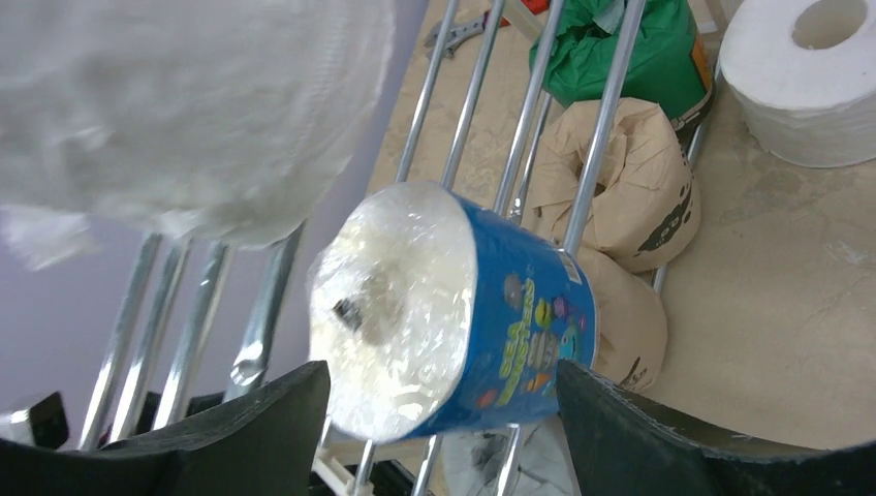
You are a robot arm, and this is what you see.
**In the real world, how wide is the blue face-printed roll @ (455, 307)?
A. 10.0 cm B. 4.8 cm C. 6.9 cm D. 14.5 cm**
A. 10.0 cm

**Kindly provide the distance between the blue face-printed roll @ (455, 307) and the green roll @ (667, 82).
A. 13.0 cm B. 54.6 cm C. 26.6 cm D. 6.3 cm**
C. 26.6 cm

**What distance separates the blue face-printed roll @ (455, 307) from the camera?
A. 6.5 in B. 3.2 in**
A. 6.5 in

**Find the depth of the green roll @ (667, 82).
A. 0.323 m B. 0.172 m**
A. 0.323 m

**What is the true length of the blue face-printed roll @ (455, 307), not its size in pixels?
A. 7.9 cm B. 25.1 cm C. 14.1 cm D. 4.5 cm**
C. 14.1 cm

